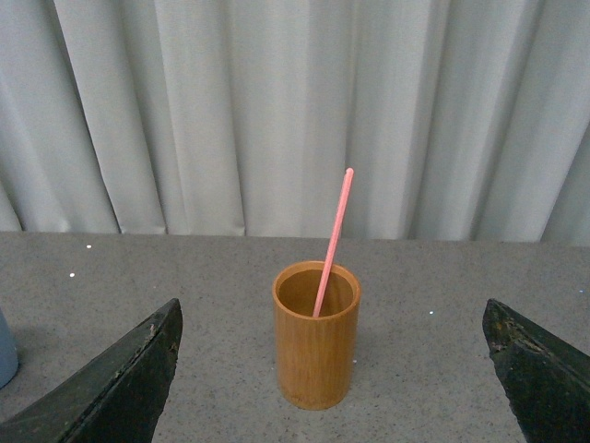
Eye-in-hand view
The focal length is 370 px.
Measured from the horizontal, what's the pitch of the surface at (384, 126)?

Approximately 90 deg

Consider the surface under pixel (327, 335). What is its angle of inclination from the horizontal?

Approximately 88 deg

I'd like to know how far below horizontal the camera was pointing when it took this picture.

Approximately 30 deg

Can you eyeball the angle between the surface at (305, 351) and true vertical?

Approximately 1 deg

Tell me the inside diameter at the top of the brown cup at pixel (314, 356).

Approximately 7.5 centimeters

